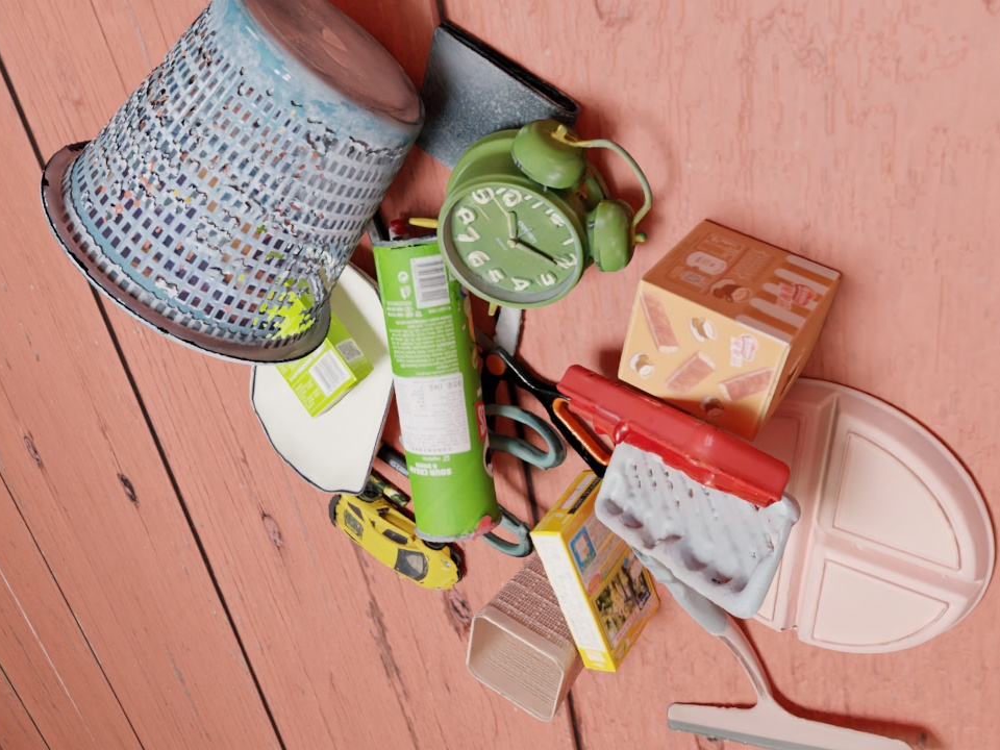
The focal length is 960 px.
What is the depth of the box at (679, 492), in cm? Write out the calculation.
Edges: (559, 390), (798, 510)
True span across the view ~ 17.6 cm
Apparent span = sqrt((798 - 559)**2 + (510 - 390)**2) = 267 px
Distance = focal length * true span / apparent span = 960 * 17.6 / 267 = 63.3 cm
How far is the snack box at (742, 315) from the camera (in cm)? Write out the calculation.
Edges: (762, 240), (683, 409)
True span across the view ~ 11.5 cm
Apparent span = sqrt((762 - 683)**2 + (409 - 240)**2) = 187 px
Distance = focal length * true span / apparent span = 960 * 11.5 / 187 = 59.0 cm
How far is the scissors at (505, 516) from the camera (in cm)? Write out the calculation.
Edges: (394, 457), (524, 556)
True span across the view ~ 13.9 cm
Apparent span = sqrt((524 - 394)**2 + (556 - 457)**2) = 163 px
Distance = focal length * true span / apparent span = 960 * 13.9 / 163 = 81.9 cm
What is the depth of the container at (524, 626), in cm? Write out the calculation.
Edges: (540, 559), (468, 670)
True span across the view ~ 11.6 cm
Apparent span = sqrt((540 - 468)**2 + (670 - 559)**2) = 132 px
Distance = focal length * true span / apparent span = 960 * 11.6 / 132 = 84.4 cm
